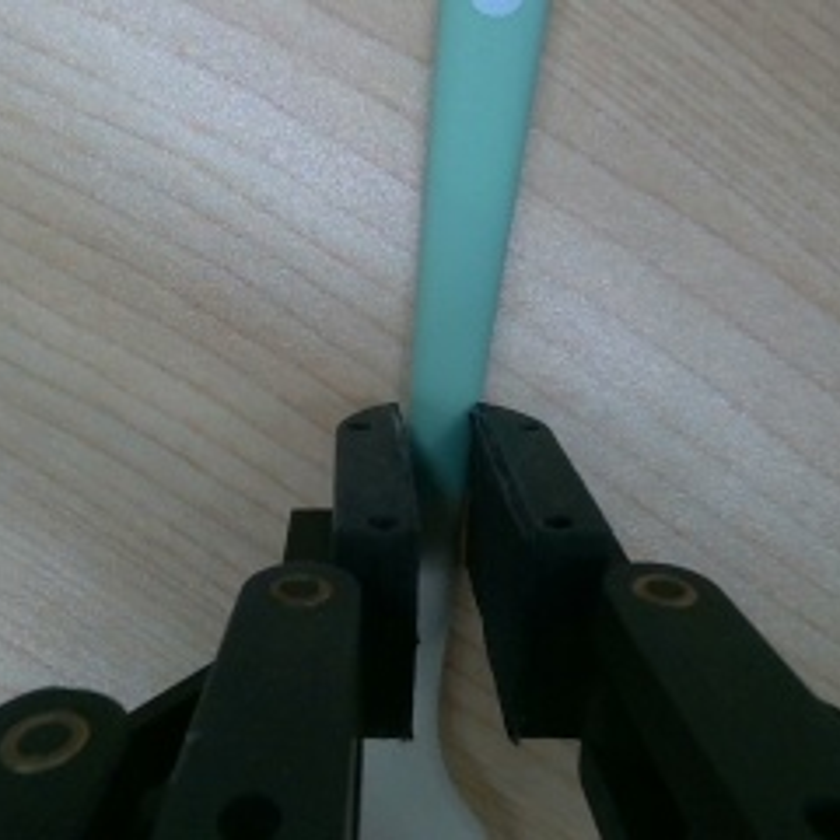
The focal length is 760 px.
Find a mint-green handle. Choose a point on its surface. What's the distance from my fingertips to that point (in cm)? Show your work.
Where the fingertips would meet: pixel (429, 463), depth ≈ 11.2 cm
Mint-green handle: pixel (488, 68), depth ≈ 10.0 cm
Ahead = object depth − fingertip depth = 10.0 − 11.2 = -1.2 cm
Right of the fingertips ≈ 0.7 cm
Down from the fingertips ≈ -5.3 cm
Straight-line distance = √(ahead² + right² + down²) = √((-1.2)² + 0.7² + (-5.3)²) = 5.5 cm
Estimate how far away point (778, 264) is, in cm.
10.9
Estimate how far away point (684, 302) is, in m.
0.11
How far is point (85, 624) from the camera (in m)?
0.12
